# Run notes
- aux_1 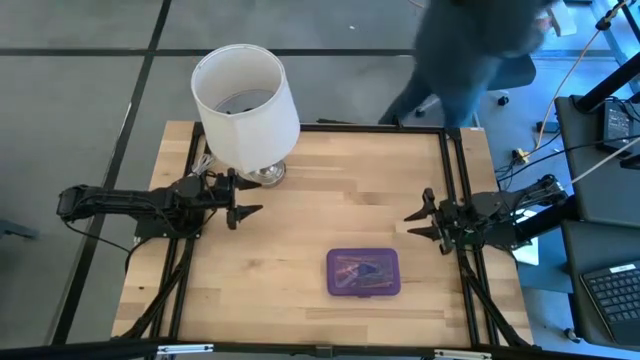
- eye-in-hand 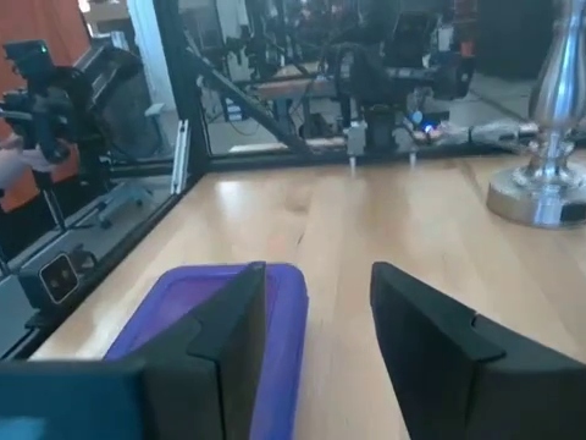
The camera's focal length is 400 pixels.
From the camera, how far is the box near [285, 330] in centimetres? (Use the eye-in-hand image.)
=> Approximately 27.9 cm.
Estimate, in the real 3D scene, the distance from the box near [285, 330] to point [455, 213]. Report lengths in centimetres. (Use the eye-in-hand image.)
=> About 33.2 cm, straight-line.
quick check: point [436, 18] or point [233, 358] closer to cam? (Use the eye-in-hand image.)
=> Looks like point [233, 358].
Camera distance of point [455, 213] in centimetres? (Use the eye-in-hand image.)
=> It's 51.5 cm away.
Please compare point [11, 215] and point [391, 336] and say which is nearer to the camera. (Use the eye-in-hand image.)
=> That would be point [391, 336].
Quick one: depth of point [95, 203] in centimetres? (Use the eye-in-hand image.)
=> Approximately 270.4 cm.
